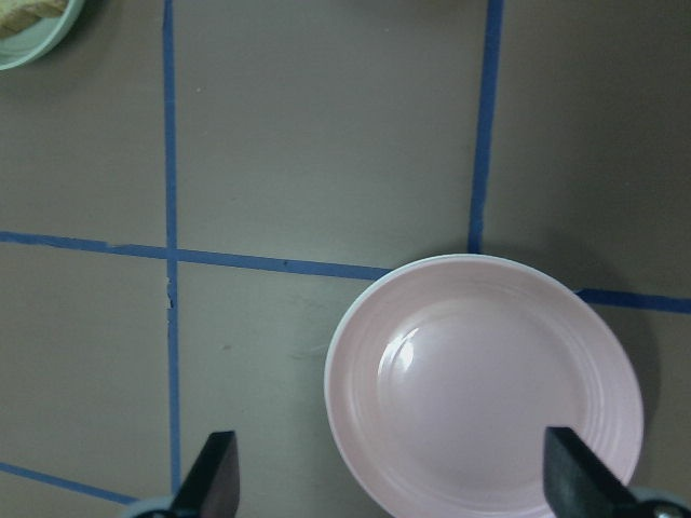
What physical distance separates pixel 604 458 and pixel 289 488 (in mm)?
245

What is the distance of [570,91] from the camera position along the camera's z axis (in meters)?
0.318

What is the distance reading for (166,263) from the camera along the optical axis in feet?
1.381

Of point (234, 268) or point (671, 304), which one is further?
point (234, 268)

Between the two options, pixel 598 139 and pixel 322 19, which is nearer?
pixel 598 139

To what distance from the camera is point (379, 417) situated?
377mm

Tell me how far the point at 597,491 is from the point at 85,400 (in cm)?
47.2

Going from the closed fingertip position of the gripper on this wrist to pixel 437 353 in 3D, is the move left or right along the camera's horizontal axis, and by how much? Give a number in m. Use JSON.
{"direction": "right", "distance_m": 0.051}

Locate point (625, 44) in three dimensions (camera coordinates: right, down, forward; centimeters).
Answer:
(16.9, -13.1, 30.5)

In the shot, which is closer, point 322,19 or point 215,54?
point 322,19

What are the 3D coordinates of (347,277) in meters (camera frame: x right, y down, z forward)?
(-0.002, 0.015, 0.378)

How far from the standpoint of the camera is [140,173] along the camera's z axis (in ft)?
1.362

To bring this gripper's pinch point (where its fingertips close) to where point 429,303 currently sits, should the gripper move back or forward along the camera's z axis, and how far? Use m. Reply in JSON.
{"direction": "forward", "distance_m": 0.193}

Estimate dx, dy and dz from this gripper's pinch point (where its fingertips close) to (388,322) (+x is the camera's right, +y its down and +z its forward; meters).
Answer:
(0.016, -0.012, 0.202)

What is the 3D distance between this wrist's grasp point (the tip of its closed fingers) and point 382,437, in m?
0.230

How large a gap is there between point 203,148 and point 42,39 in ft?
0.561

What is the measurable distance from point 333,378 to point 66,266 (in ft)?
0.887

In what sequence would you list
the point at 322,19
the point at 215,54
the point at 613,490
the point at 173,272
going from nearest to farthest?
the point at 613,490 → the point at 322,19 → the point at 215,54 → the point at 173,272

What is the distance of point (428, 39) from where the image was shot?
0.337m

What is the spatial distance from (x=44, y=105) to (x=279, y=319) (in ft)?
0.916

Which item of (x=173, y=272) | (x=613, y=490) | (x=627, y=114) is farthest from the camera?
(x=173, y=272)

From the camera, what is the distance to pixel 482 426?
14.13 inches

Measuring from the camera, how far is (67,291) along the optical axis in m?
0.454

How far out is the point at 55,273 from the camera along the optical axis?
455 mm

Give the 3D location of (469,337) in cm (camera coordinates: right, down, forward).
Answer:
(8.4, 5.6, 35.2)

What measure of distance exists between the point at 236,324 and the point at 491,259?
8.34 inches

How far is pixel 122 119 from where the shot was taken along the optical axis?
0.413 m
